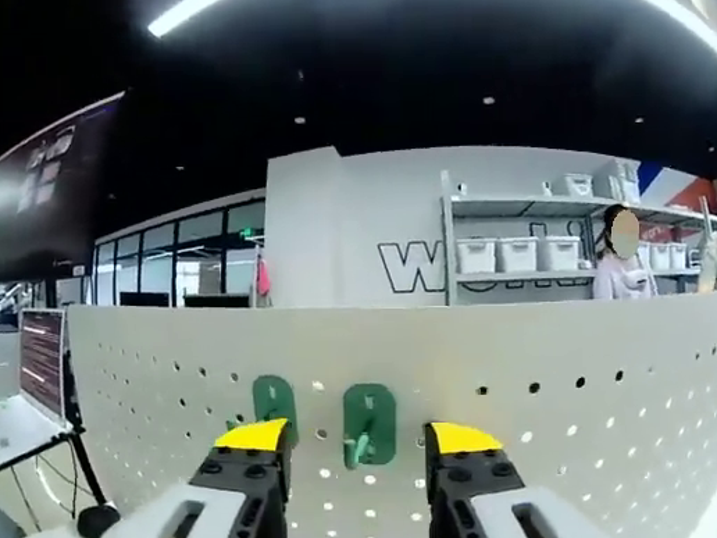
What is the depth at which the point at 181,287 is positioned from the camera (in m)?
3.845

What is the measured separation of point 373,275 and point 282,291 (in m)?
0.855

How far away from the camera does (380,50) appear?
64.13 inches

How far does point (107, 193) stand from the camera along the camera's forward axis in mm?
2974

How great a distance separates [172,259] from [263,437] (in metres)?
4.759

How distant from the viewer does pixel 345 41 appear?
5.064 feet

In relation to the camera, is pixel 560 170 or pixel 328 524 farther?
pixel 560 170

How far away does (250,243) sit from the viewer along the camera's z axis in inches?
143.74

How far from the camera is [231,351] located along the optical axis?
0.480 feet

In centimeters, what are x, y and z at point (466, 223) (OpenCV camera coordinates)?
(94.3, -40.9, 244.5)

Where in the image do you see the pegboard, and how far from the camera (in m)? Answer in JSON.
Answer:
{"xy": [587, 402], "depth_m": 0.100}

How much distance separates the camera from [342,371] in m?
0.130

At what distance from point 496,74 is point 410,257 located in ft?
5.781

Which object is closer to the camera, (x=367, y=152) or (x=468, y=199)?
(x=468, y=199)

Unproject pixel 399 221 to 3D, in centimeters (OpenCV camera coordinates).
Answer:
(37.6, -43.4, 266.0)

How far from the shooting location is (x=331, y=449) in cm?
12.9

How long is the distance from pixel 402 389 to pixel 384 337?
0.026 m

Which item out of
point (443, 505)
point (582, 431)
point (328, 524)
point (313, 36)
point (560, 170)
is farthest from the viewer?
point (560, 170)
